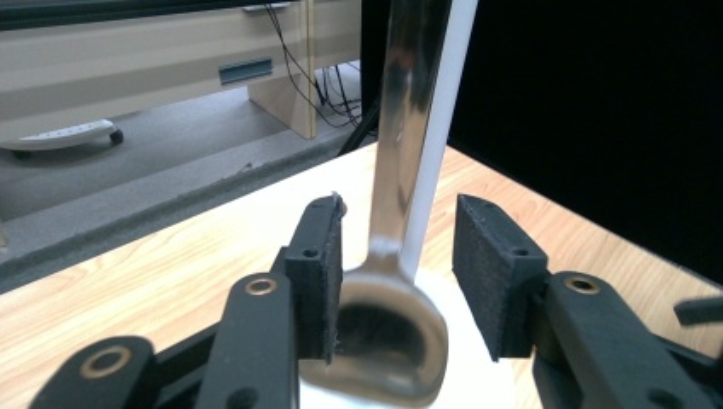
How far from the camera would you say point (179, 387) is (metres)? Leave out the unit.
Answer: 0.060
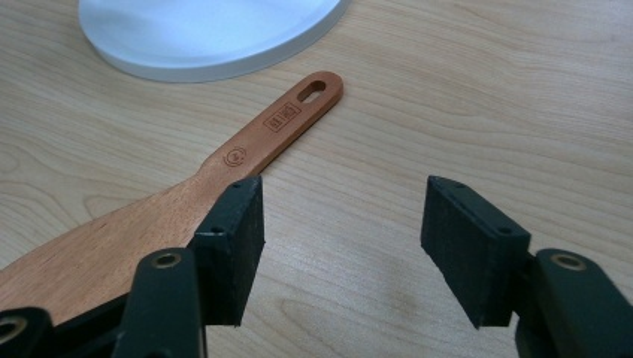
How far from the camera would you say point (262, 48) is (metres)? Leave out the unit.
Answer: 0.200
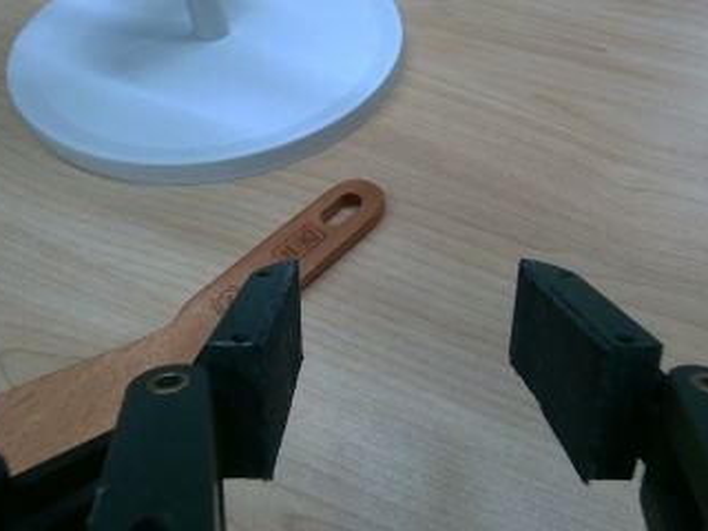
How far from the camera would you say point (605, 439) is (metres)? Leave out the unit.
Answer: 0.072
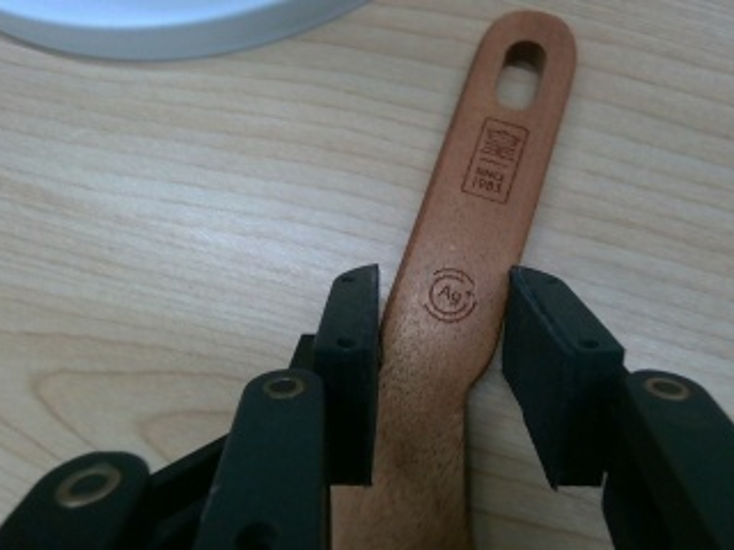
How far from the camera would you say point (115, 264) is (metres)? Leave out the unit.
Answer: 0.125
